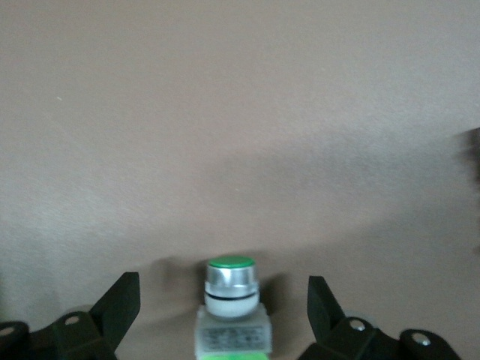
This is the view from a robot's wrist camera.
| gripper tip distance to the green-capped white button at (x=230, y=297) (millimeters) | 25 |
